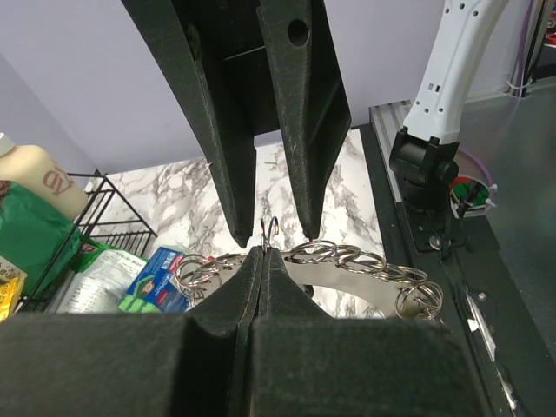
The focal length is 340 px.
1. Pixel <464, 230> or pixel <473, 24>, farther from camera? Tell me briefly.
Probably pixel <464, 230>.
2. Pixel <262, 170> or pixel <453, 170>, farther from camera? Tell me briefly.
Probably pixel <262, 170>.
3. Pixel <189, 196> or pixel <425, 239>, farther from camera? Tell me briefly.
Probably pixel <189, 196>.
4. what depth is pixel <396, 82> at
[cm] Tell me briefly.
Estimated at 73.7 cm.
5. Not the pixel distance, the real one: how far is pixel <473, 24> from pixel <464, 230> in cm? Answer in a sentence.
It's about 28.9 cm.
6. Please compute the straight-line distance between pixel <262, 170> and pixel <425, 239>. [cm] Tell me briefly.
Close to 36.8 cm.
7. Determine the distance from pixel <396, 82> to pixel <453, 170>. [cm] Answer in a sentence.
That's roughly 34.8 cm.
